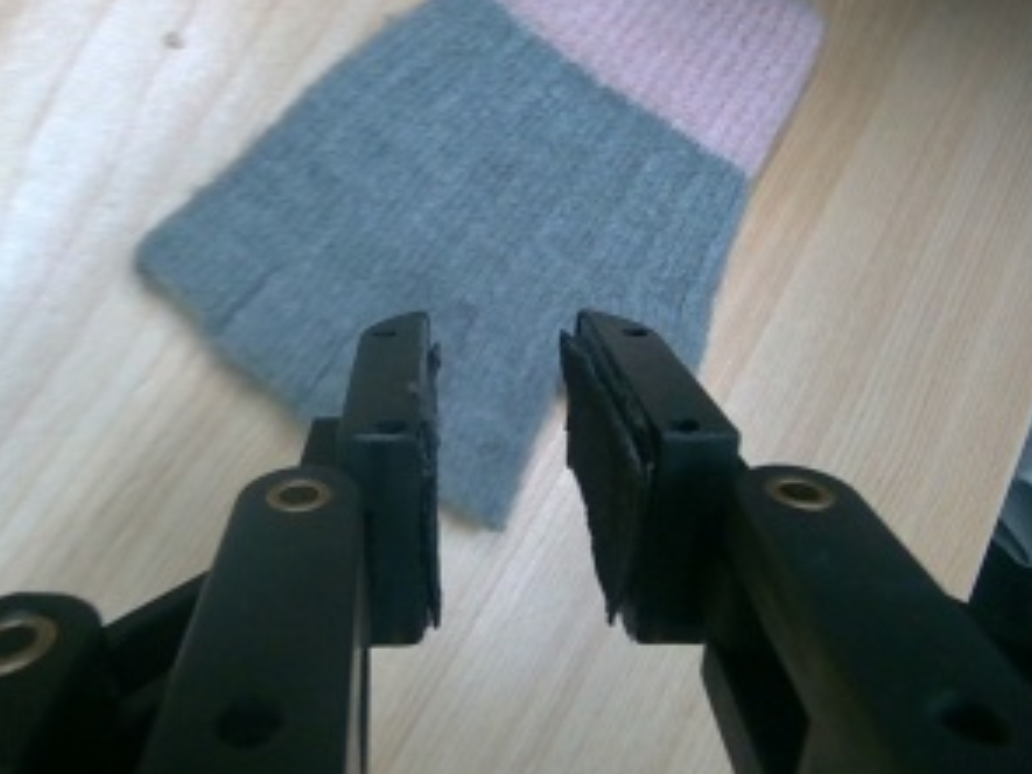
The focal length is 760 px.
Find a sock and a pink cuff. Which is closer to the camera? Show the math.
Sock: at (495, 183), depth: about 17.2 cm
Pink cuff: at (694, 40), depth: about 20.0 cm
Compare the depths: 17.2 < 20.0
Answer: sock
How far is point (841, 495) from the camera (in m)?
0.074
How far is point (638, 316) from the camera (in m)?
0.176
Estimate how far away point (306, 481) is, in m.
0.077
